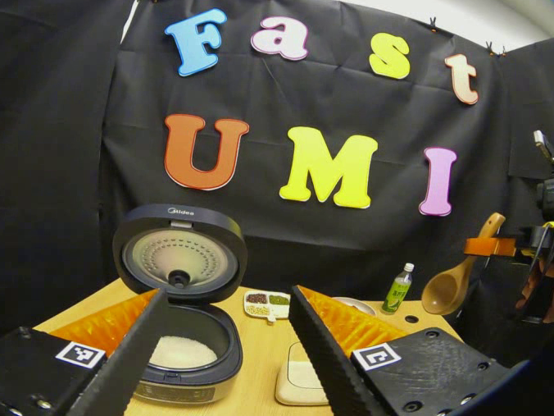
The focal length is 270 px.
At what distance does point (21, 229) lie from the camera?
1.744ft

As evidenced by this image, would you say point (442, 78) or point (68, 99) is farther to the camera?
point (442, 78)

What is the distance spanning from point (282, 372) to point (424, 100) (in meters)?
1.077

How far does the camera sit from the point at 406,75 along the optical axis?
0.827 metres

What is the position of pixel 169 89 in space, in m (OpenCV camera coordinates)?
(-0.387, -0.492, 0.807)

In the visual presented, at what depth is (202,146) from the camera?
0.867m

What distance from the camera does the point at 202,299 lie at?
458 mm

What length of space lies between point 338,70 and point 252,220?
69.5cm

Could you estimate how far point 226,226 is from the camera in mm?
360

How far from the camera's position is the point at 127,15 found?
652mm

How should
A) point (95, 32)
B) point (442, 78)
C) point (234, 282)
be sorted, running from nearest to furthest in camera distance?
point (234, 282)
point (95, 32)
point (442, 78)

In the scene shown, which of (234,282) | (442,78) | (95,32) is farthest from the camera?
(442,78)

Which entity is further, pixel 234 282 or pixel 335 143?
pixel 335 143

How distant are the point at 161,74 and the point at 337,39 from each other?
0.701 meters

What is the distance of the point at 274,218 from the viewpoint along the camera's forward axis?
3.006ft

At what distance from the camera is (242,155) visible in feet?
2.895

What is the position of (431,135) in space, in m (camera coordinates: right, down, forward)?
(0.614, -0.291, 0.859)

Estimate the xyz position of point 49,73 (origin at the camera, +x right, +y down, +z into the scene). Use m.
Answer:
(-0.705, -0.464, 0.479)

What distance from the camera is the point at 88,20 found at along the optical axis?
1.654 ft

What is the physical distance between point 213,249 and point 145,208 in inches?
5.07

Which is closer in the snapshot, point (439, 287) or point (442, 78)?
point (439, 287)

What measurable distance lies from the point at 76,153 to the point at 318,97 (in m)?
0.892

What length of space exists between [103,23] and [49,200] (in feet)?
2.561
